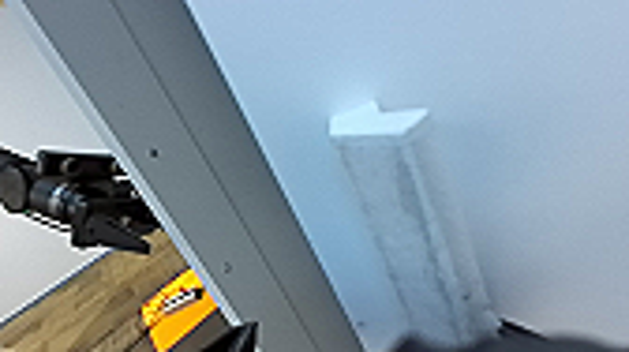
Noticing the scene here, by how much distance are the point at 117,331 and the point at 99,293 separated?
0.697 m

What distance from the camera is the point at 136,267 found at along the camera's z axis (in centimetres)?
263.6

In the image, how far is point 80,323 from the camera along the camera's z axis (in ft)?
7.333

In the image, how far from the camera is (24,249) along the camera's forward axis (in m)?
1.706

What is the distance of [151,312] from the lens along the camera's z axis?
2004 mm

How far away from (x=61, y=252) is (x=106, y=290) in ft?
2.765

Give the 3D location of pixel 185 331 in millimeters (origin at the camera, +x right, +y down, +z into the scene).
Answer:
(-647, 818, 1752)

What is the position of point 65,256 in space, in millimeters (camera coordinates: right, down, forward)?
(-1344, 433, 1820)

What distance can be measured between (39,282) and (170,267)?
0.789 m

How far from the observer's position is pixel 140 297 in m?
2.208

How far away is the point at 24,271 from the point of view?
5.604 ft

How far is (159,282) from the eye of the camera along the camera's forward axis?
2274 mm

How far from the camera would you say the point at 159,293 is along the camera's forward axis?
214.6cm
